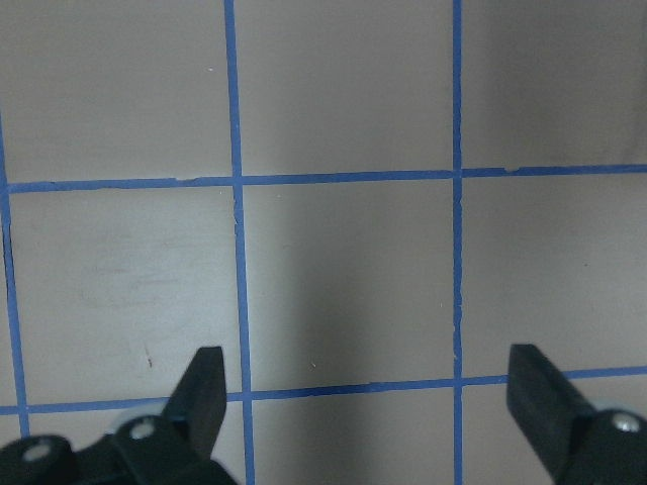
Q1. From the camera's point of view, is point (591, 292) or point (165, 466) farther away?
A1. Point (591, 292).

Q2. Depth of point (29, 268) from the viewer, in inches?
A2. Around 19.4 inches.

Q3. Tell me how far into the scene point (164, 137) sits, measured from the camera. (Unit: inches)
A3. Around 19.3 inches.

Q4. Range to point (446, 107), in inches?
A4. Around 20.0 inches.

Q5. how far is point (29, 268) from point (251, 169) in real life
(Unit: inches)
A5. Around 10.0 inches.

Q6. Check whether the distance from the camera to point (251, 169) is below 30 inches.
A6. Yes.

